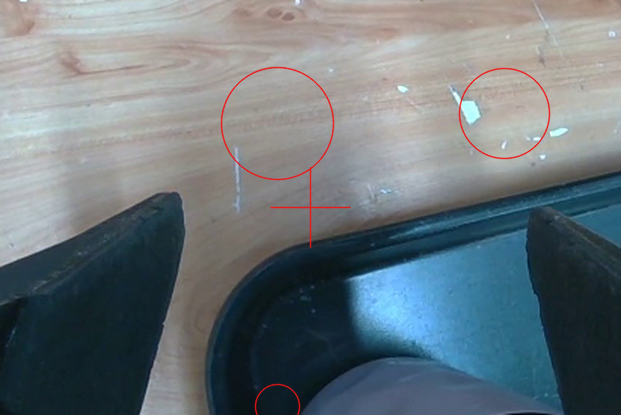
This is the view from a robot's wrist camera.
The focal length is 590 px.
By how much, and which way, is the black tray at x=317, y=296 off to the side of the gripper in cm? left by 1.3 cm
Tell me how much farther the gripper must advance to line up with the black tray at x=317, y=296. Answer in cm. 0.8 cm
